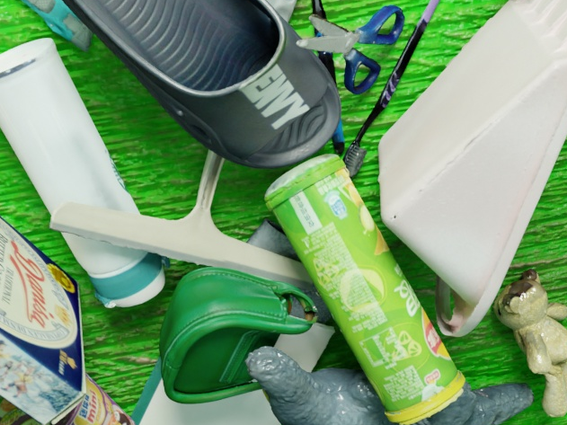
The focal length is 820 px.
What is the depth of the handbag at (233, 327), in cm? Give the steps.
Edge pixels: (160, 329), (310, 328)
True span ≈ 13.0 cm
Span in the image = √((310 − 160)² + (329 − 328)²) = 150 px
Depth = focal length × true span ÷ span in the image = 820 × 13.0 ÷ 150 = 71.1 cm
